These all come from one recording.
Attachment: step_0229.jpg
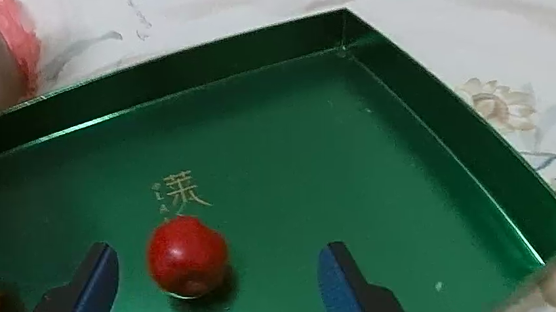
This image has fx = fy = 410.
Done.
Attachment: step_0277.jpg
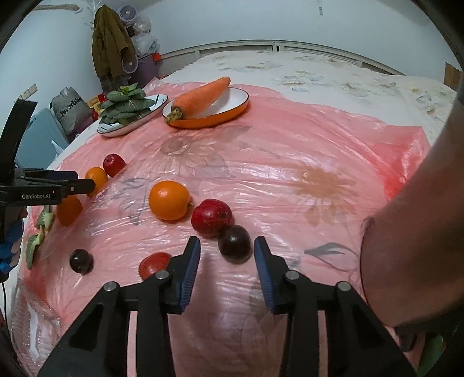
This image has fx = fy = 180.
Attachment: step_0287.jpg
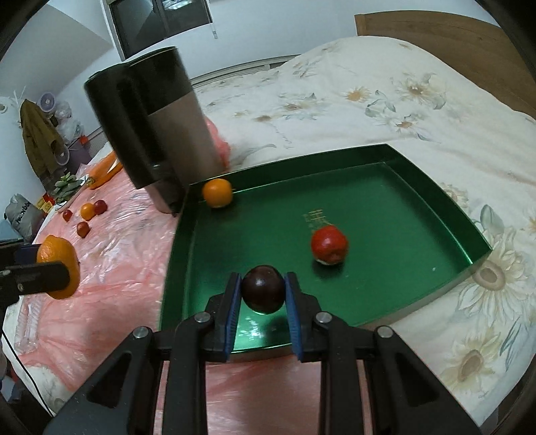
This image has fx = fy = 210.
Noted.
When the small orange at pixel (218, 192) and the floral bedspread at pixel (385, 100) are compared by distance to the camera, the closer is the small orange.
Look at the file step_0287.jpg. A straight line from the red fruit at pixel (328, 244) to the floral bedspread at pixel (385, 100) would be 49.0 centimeters long.
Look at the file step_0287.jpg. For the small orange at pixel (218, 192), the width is 3.8 centimeters.
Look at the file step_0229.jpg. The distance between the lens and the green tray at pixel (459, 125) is 18.5 centimeters.
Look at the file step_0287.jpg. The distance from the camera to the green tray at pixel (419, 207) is 19.6 centimeters.
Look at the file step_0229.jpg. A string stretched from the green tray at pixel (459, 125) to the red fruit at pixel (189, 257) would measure 15.2 centimeters.
